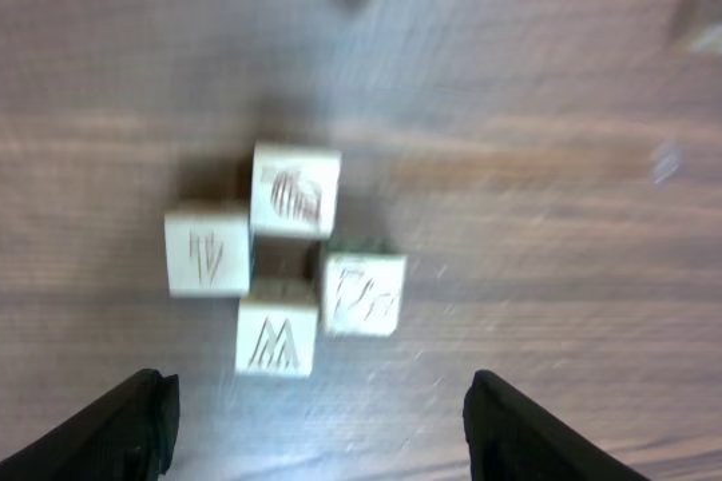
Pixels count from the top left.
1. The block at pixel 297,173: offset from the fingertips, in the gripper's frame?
2 millimetres left, 28 millimetres up, 74 millimetres forward
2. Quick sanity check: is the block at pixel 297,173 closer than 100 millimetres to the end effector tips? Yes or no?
yes
